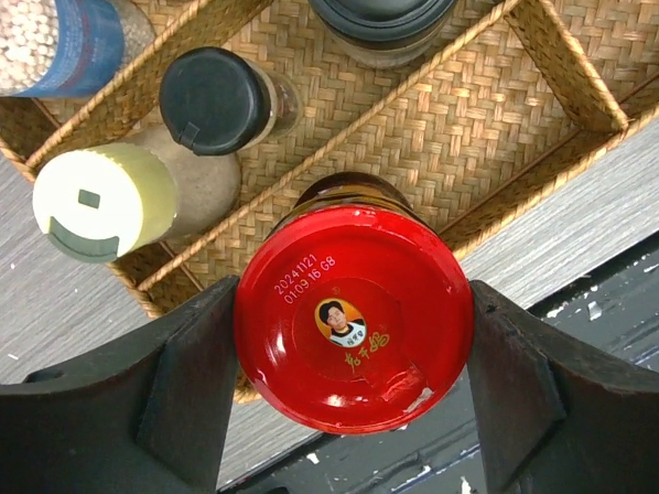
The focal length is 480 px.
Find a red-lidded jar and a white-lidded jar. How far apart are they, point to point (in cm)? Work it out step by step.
Red-lidded jar: at (354, 298), depth ≈ 12.4 cm
White-lidded jar: at (130, 193), depth ≈ 18.9 cm
Difference across the image ≈ 9.6 cm
Depth difference = 18.9 - 12.4 = 6.5 cm
Total distance = √(difference across the image² + depth difference²) = √(9.6² + 6.5²) = 11.6 cm
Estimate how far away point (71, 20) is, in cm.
20.0
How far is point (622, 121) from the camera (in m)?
0.22
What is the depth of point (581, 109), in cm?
25.5
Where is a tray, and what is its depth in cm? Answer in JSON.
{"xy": [574, 47], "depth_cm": 21.1}
